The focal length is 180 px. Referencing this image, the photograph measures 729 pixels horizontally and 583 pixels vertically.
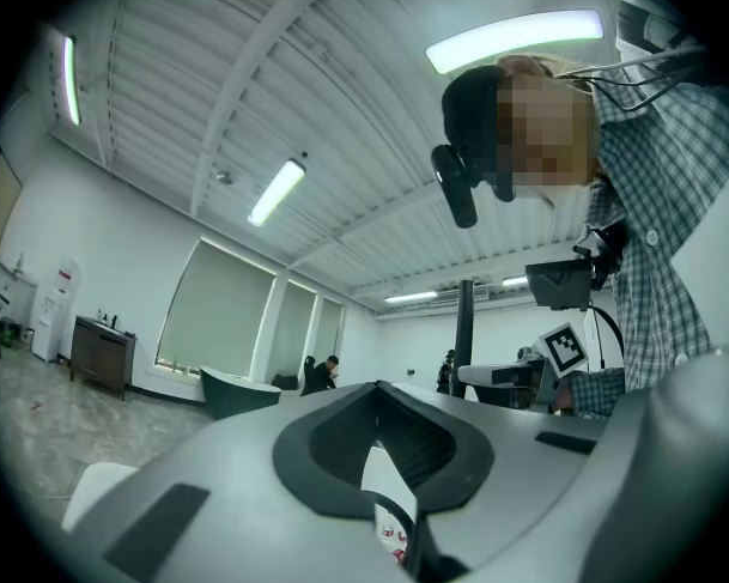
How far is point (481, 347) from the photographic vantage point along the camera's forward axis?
363.8cm

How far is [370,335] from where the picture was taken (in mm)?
5228

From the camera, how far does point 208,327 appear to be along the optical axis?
101.11 inches

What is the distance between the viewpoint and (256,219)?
2.091 m

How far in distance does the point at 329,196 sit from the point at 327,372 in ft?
9.759

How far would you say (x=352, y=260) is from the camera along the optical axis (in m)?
3.529

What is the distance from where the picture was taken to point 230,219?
262.1cm

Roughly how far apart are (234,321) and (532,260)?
209.72 inches

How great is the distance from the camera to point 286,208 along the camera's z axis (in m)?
2.390

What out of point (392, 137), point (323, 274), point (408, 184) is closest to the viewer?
point (392, 137)

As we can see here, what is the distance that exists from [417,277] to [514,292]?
8.024 ft

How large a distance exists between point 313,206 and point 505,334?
4.604 metres

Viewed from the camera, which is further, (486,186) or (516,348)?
(516,348)

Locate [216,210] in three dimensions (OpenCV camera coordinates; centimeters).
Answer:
(-249.4, -136.2, 239.0)

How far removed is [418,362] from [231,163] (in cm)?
540.1

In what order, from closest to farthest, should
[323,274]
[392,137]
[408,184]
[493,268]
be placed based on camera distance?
[392,137] < [408,184] < [493,268] < [323,274]

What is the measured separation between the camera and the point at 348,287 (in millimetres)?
4686

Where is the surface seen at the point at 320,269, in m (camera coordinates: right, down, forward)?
(-1.017, -0.496, 4.061)

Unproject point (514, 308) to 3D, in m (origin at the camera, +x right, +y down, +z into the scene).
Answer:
(3.467, 0.392, 3.442)

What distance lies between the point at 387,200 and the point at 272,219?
1839mm

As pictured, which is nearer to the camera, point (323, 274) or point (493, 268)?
point (493, 268)

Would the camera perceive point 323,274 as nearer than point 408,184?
No

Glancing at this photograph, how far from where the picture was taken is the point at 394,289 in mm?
3948
